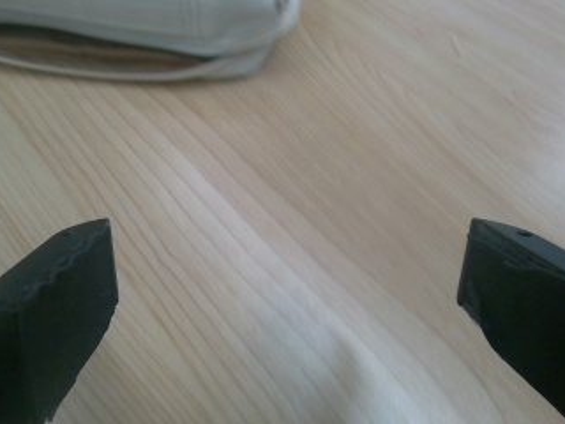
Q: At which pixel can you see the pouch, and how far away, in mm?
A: (x=110, y=27), 196mm
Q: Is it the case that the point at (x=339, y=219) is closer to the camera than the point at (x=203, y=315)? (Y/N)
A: N
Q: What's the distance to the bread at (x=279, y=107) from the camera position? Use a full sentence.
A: I don't see any bread in this image.
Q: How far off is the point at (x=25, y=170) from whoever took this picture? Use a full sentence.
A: In this image, the depth of the point at (x=25, y=170) is roughly 173mm.
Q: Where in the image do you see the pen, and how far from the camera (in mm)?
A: I can't see the pen here.
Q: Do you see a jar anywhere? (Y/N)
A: N
